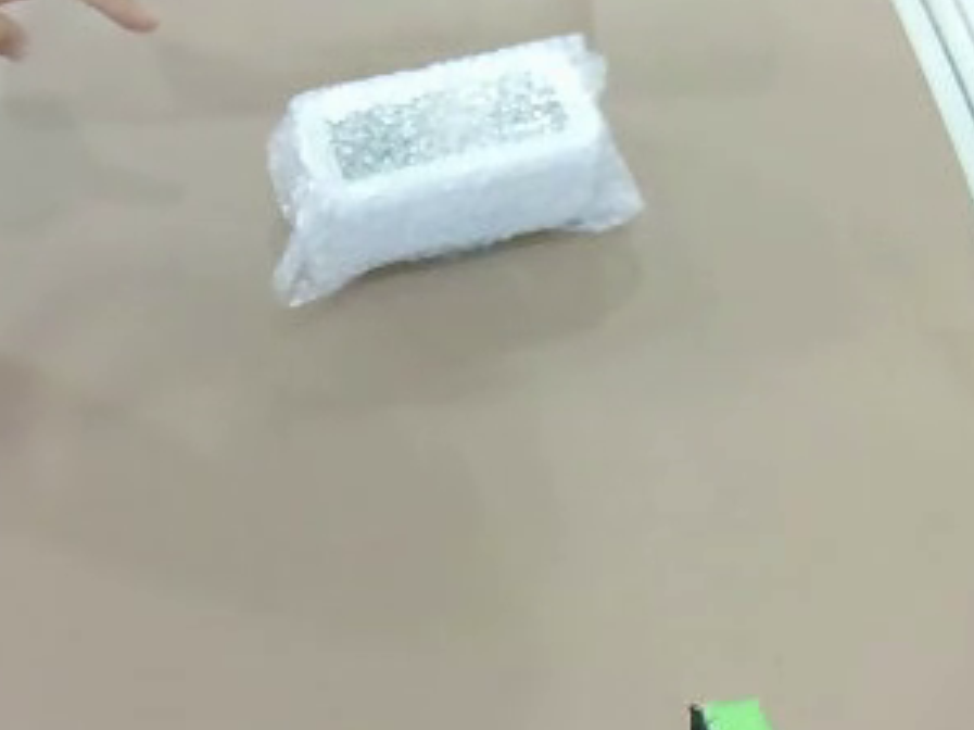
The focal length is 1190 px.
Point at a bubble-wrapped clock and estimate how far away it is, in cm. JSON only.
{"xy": [447, 164], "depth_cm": 51.8}
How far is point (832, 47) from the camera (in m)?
0.606
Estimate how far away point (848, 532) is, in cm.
46.8
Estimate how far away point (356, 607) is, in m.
0.477
